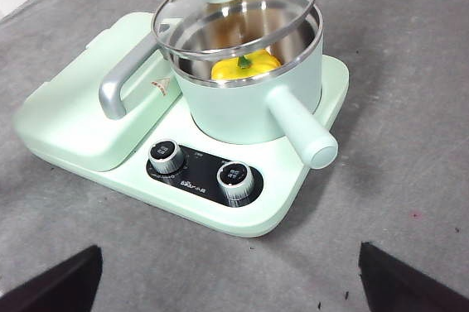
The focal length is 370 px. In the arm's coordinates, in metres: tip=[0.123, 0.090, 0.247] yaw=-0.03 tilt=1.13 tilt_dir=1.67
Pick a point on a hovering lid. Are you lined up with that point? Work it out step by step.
Hovering lid: pixel (235, 12)
Spot straight below the gripper: below the picture
Gap right in the picture ≈ -0.008 m
Gap up in the picture ≈ 0.279 m
Picture right, in the arm's axes = (cos(yaw), sin(yaw)) = (cos(-0.03), sin(-0.03)) = (1.000, -0.030)
Picture up, in the arm's axes = (-sin(yaw), cos(yaw)) = (0.030, 1.000)
Move = gap right · picture right + gap up · picture up = -0.008 · (1.000, -0.030) + 0.279 · (0.030, 1.000) = (0.000, 0.279) m
New position = tip + move = (0.123, 0.090) + (0.000, 0.279) = (0.123, 0.369) m
Distance to move = √(0.000² + 0.279²) = 0.279 m
Lined up (within 0.02 m)? 0.279 ≥ 0.02, so no
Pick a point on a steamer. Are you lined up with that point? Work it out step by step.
Steamer: pixel (244, 102)
Spot straight below the gripper: below the picture
Gap right in the picture ≈ -0.015 m
Gap up in the picture ≈ 0.218 m
Picture right, in the arm's axes = (cos(yaw), sin(yaw)) = (cos(-0.03), sin(-0.03)) = (1.000, -0.030)
Picture up, in the arm's axes = (-sin(yaw), cos(yaw)) = (0.030, 1.000)
Move = gap right · picture right + gap up · picture up = -0.015 · (1.000, -0.030) + 0.218 · (0.030, 1.000) = (-0.008, 0.218) m
New position = tip + move = (0.123, 0.090) + (-0.008, 0.218) = (0.115, 0.308) m
Distance to move = √((-0.008)² + 0.218²) = 0.218 m
Lined up (within 0.02 m)? 0.218 ≥ 0.02, so no
